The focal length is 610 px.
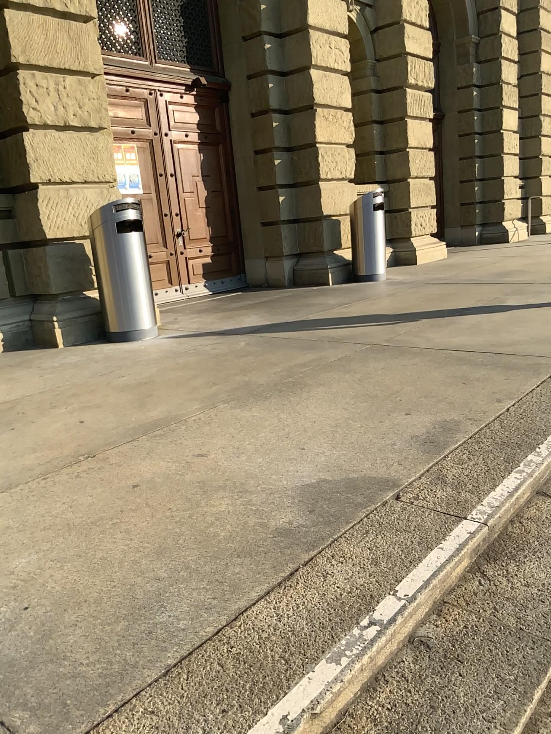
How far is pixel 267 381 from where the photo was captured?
372 centimetres

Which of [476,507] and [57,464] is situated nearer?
[476,507]

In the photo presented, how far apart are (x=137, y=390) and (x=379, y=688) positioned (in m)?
2.61

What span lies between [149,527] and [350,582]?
29.6 inches

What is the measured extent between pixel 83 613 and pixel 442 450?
1.52 m

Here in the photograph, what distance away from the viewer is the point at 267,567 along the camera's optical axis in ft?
5.82

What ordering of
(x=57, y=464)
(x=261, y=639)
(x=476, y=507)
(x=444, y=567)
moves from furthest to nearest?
(x=57, y=464) > (x=476, y=507) > (x=444, y=567) > (x=261, y=639)

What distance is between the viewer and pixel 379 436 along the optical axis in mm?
2734

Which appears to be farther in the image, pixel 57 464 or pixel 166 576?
pixel 57 464

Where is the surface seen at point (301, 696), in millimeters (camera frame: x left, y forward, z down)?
(-58, 1295, 718)

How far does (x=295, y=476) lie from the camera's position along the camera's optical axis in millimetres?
2406

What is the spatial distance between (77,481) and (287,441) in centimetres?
91

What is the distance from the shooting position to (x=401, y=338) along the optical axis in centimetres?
449

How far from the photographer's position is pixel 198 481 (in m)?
2.42

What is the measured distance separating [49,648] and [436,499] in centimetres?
129

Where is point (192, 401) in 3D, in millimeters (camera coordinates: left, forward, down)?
(465, 3461, 241)

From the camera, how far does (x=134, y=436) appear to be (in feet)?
9.80

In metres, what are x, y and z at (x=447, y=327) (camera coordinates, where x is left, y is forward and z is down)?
(-1.32, 4.65, -0.24)

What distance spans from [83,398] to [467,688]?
2.80m

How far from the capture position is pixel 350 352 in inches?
167

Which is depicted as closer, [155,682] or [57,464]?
[155,682]

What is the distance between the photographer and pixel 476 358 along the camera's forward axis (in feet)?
12.5

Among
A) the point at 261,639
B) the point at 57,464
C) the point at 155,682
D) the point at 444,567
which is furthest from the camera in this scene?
the point at 57,464
